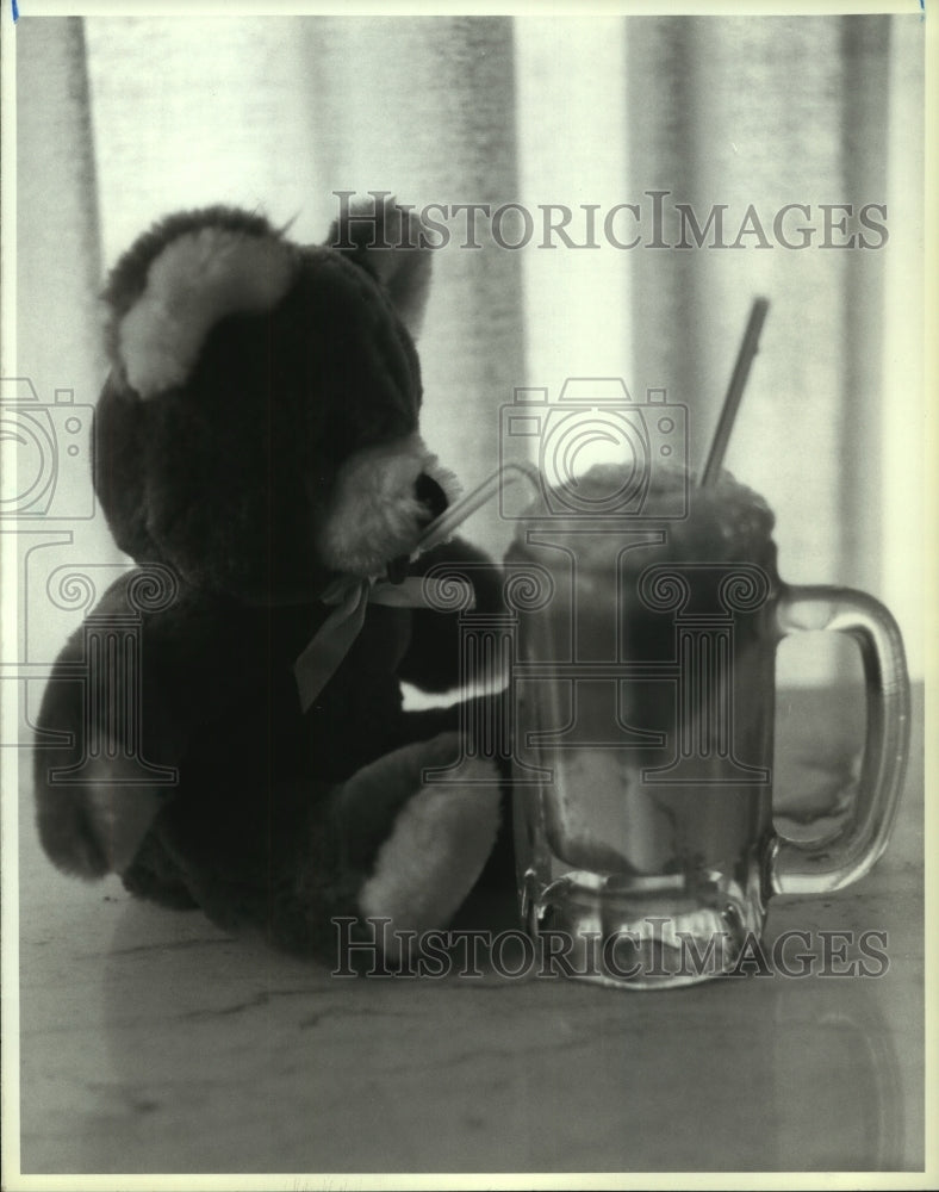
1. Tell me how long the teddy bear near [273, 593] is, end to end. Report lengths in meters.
about 0.218m
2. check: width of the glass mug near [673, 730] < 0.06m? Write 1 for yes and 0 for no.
0
